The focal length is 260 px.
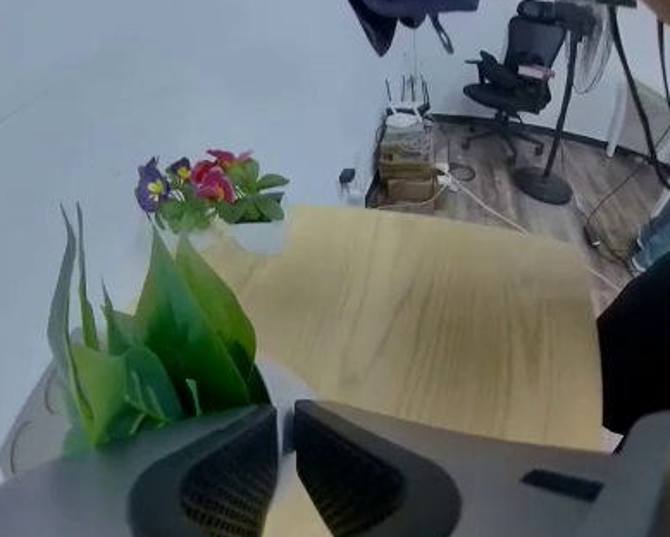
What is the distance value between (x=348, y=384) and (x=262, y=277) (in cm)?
18.0

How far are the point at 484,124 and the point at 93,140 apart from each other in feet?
8.849

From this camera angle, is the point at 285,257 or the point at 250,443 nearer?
the point at 250,443

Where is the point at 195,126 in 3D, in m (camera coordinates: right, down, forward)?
(-0.243, -0.266, 0.395)

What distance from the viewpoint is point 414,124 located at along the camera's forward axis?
1.468 meters

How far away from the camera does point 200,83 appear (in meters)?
0.380

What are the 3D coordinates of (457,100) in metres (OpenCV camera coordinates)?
(1.092, -1.422, 1.986)

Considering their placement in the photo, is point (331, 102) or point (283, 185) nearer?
point (283, 185)

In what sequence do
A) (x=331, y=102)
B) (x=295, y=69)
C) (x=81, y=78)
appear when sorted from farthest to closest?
(x=331, y=102) > (x=295, y=69) > (x=81, y=78)

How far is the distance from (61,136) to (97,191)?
91 millimetres

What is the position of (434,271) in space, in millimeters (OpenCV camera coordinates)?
(125, 3, 324)

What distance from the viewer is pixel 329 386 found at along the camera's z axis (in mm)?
245

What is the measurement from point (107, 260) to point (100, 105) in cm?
22.8

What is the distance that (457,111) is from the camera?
2048 mm

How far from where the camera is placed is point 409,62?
1834 millimetres

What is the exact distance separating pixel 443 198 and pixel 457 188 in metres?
0.147

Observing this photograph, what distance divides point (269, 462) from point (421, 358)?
0.209m

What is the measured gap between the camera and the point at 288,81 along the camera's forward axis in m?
0.626

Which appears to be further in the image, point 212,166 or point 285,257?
point 285,257

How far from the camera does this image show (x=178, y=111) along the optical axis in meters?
0.354

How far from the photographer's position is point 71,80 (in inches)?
7.17

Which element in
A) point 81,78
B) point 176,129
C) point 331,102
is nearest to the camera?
point 81,78

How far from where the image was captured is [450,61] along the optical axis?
1764mm
